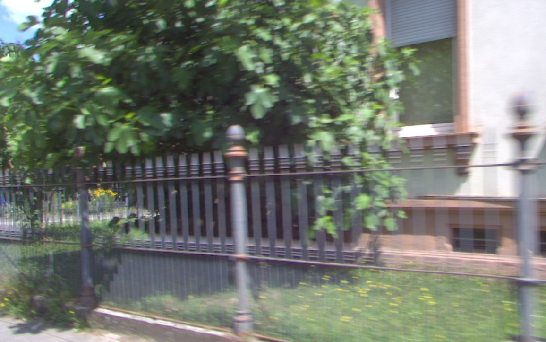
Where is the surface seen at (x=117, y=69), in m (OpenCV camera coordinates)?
(-1.35, -0.85, 4.40)

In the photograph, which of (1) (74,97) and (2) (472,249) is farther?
(2) (472,249)

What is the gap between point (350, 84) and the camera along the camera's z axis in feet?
16.0

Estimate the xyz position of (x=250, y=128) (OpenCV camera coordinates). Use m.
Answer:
(-0.20, -0.38, 4.50)

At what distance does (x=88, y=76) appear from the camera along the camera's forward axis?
150 inches

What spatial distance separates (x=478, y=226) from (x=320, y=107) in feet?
8.23

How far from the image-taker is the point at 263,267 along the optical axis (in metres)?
6.30

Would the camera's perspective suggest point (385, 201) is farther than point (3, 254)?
No

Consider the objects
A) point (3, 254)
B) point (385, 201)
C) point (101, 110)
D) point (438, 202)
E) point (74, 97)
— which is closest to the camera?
point (101, 110)

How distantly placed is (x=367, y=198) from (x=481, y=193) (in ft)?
5.54

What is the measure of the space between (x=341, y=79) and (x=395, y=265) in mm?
2615

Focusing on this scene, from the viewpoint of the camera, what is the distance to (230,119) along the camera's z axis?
453 cm

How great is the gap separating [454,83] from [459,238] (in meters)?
1.99

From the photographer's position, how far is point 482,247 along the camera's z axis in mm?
5520

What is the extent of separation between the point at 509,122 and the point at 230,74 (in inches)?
131

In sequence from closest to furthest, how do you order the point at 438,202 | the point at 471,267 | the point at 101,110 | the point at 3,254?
1. the point at 101,110
2. the point at 471,267
3. the point at 438,202
4. the point at 3,254

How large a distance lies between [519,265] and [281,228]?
4.20 m

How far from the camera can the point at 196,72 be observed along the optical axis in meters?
4.63

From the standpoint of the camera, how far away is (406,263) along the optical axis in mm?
5930

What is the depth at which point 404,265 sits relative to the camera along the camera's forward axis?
593 cm

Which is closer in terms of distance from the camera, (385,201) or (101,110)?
(101,110)

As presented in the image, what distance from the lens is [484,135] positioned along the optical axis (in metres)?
5.37

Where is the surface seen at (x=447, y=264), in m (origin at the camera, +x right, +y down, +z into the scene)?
(2.20, 1.13, 5.57)
